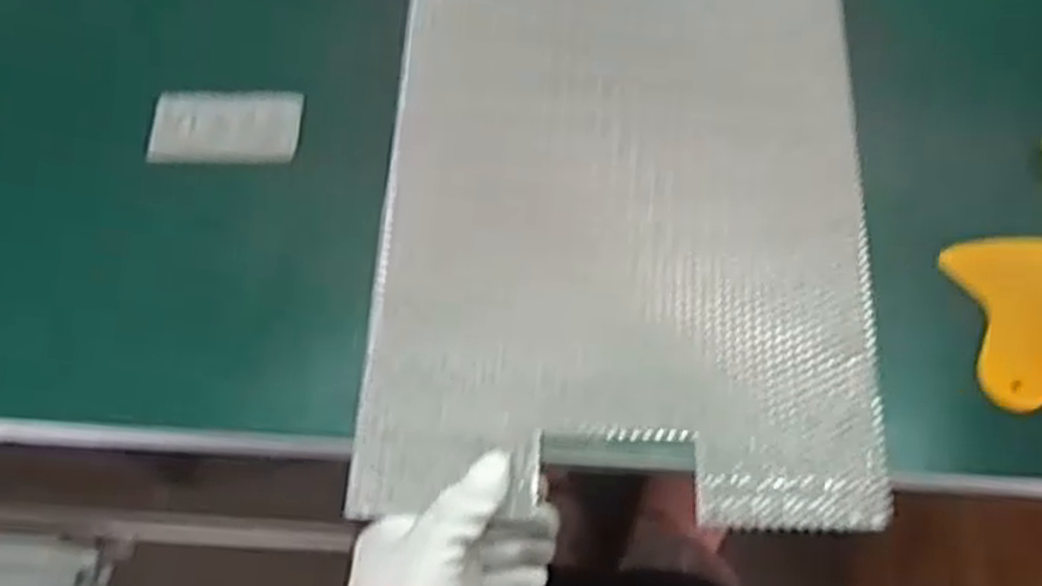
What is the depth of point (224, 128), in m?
0.539
